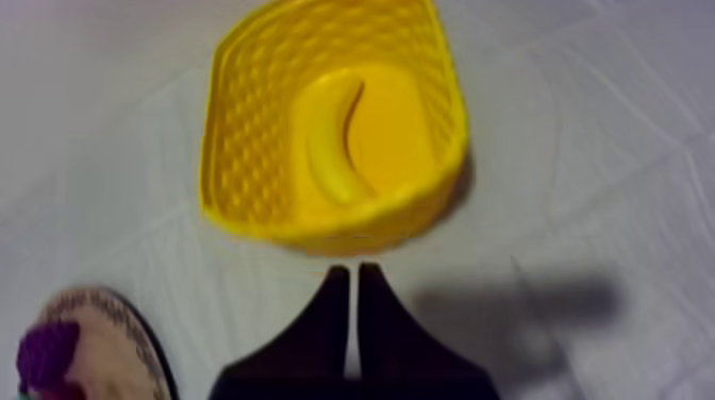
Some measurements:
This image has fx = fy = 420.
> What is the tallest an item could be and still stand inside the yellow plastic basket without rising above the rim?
Around 10.7 cm
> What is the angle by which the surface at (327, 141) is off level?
Around 6°
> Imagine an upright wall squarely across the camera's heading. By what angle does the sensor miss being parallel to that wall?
Around 62°
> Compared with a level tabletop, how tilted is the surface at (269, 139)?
Around 72°
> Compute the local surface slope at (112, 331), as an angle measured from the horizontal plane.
Around 10°
